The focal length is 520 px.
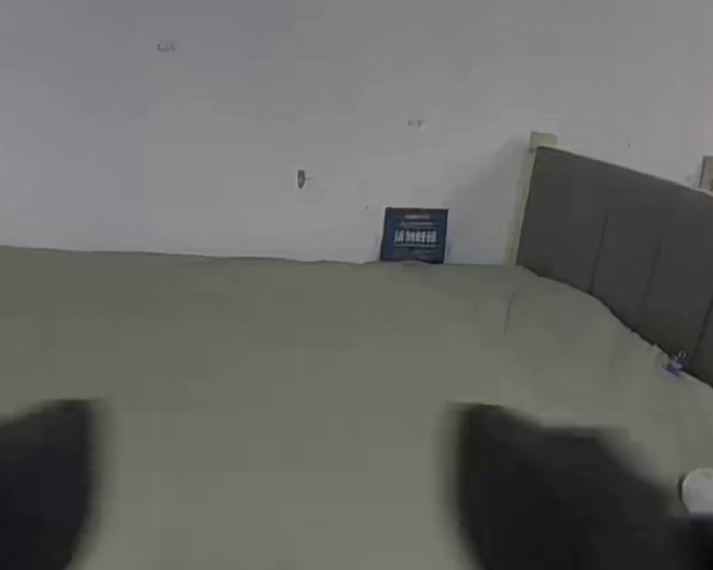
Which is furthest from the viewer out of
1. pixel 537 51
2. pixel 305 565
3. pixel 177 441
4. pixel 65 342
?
pixel 537 51

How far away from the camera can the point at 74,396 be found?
0.59m

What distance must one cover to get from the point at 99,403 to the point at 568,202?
1.03 m

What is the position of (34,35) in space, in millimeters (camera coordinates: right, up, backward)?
(-713, 535, -913)

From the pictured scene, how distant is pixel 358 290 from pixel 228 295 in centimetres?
26.9

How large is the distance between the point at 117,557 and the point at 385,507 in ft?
0.88

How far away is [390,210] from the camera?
4.320ft

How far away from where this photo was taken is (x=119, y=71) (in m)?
1.00

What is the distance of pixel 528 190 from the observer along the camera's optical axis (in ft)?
4.30

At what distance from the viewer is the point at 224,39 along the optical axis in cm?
104.5

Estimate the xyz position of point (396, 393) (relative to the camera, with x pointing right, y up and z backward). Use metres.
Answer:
(0.057, -0.153, -0.731)

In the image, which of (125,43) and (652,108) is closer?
(125,43)

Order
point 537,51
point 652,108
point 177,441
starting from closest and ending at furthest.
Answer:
point 177,441, point 537,51, point 652,108

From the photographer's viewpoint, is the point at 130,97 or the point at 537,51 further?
the point at 537,51

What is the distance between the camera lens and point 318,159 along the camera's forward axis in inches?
47.79

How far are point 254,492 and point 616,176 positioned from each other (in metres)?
0.90

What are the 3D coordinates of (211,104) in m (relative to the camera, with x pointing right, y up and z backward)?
(-0.325, 0.403, -1.092)

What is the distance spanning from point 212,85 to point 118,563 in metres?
0.98

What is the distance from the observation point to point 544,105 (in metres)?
1.33

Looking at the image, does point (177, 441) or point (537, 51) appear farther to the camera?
point (537, 51)

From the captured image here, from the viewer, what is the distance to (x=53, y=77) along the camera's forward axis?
964 millimetres

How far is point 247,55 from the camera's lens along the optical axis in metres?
1.07

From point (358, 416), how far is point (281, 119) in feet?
2.46
